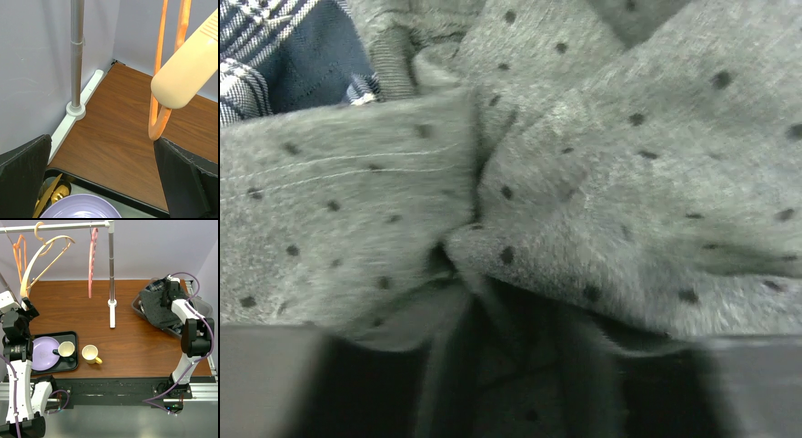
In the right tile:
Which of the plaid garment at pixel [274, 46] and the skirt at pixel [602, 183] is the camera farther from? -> plaid garment
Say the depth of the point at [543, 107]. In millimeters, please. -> 119
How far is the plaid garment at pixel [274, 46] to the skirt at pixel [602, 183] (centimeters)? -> 14.9
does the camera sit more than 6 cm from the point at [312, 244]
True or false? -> True
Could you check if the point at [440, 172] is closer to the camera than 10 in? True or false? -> True
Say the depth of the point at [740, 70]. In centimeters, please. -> 9.8
